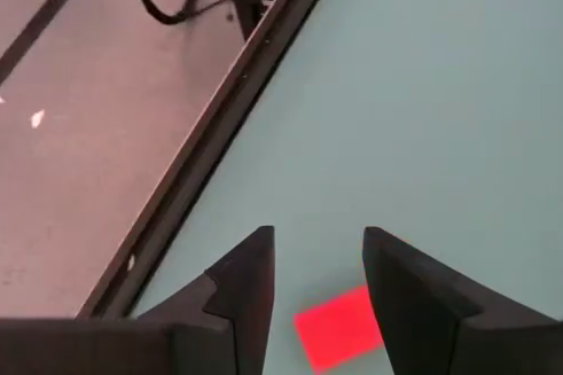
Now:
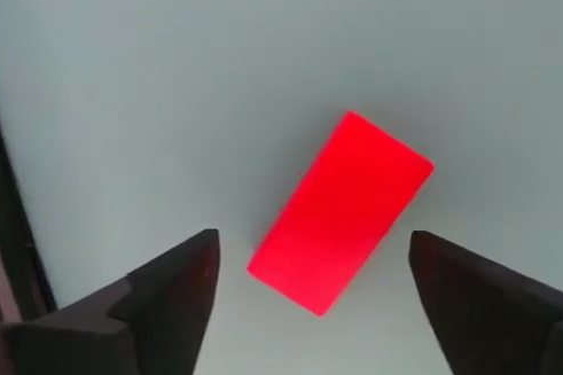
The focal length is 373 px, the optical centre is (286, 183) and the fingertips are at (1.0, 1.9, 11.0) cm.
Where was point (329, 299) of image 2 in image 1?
[331, 360]
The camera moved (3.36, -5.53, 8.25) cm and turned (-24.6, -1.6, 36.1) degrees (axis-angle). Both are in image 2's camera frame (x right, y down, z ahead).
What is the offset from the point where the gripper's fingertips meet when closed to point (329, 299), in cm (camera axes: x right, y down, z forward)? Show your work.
Match in image 1: (331, 360)
Lens distortion: small
With the camera's turn undone = (331, 360) rotated by (24.6, 1.6, -36.1) degrees = (379, 141)
Disparity in y = 141 - 299 = -158 px
Pixels from centre = 141 - 183 = -42 px
Depth = (focal length · move down - pixels from centre · move ahead) / disparity = (373 · (-5.53) - (-42) · 8.25) / (-158) = (-2062.69 - (-346.5)) / (-158) = -1716.19 / (-158) = 10.9 cm
Right of the camera = (x - centre x) · depth / focal length = (329 - 286) · 10.9 / 373 = 1.3 cm
Down from the camera = (y - centre y) · depth / focal length = (299 - 183) · 10.9 / 373 = 3.4 cm
From the fingertips = (right, down, depth) - fingertips = (1.3, 3.4, 10.9) - (1.0, 1.9, 11.0) = (0.3, 1.5, -0.1) cm
Would the fingertips close on that exact spot? maybe
